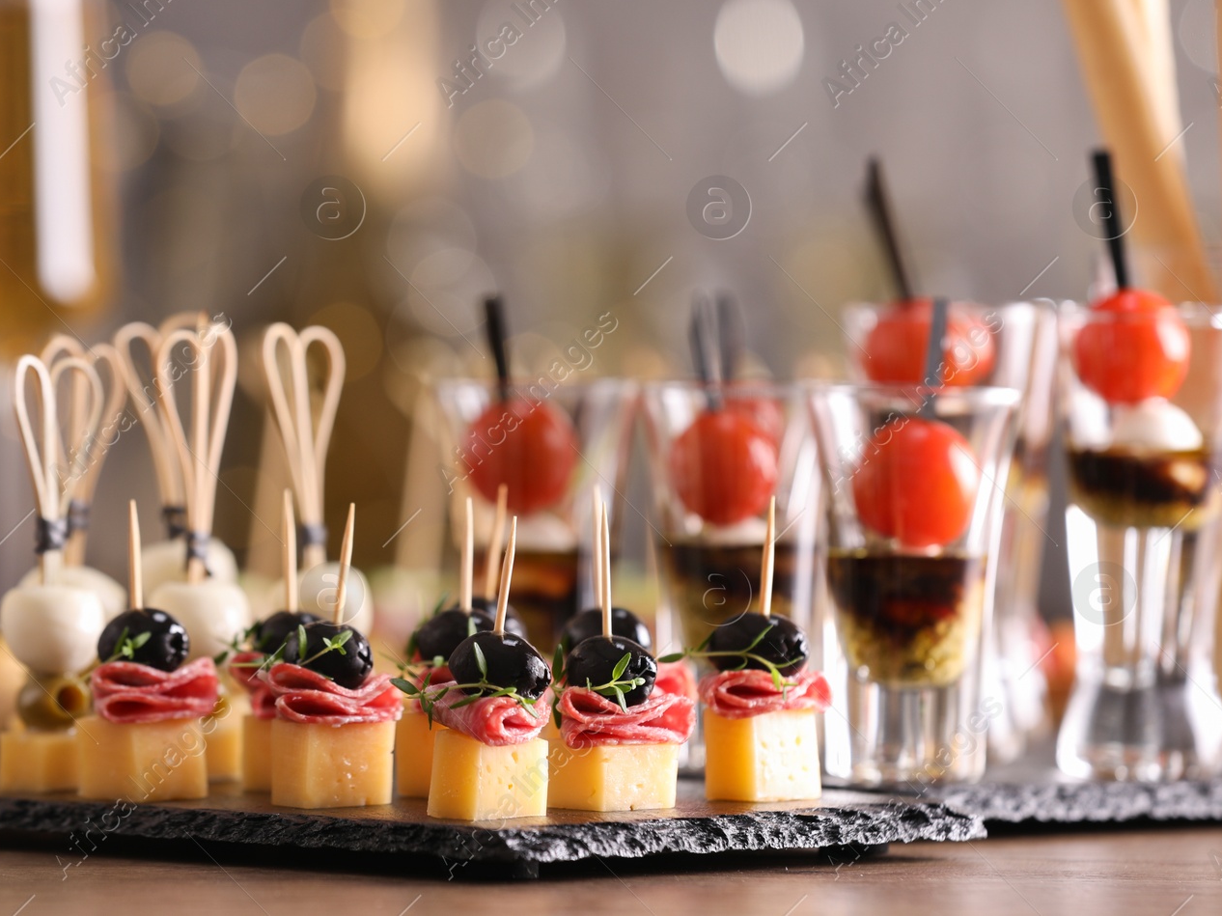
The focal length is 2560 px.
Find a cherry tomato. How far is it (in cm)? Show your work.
Pixel: (917, 483)
Opposite edges: (916, 547), (917, 418)
Size in the image = sqrt((917 - 916)^2 + (547 - 418)^2) = 129 px
Real size: about 2.7 cm
Depth = focal length * real size / size in the image = 2560 * 2.7 / 129 = 53.6 cm
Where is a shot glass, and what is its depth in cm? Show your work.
Pixel: (1151, 532)
Opposite edges: (1136, 777), (1164, 310)
Size in the image = sqrt((1164 - 1136)^2 + (777 - 310)^2) = 468 px
Real size: about 10.3 cm
Depth = focal length * real size / size in the image = 2560 * 10.3 / 468 = 56.3 cm
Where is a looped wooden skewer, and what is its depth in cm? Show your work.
Pixel: (204, 426)
Opposite edges: (194, 583), (204, 329)
Size in the image = sqrt((204 - 194)^2 + (583 - 329)^2) = 254 px
Real size: about 5.3 cm
Depth = focal length * real size / size in the image = 2560 * 5.3 / 254 = 53.4 cm
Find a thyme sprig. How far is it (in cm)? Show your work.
Pixel: (735, 653)
Opposite edges: (661, 655), (792, 671)
Size in the image = sqrt((792 - 661)^2 + (671 - 655)^2) = 132 px
Real size: about 2.6 cm
Depth = focal length * real size / size in the image = 2560 * 2.6 / 132 = 50.4 cm
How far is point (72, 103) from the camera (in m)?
0.690
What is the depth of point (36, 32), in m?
0.675
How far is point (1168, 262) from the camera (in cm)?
59.4
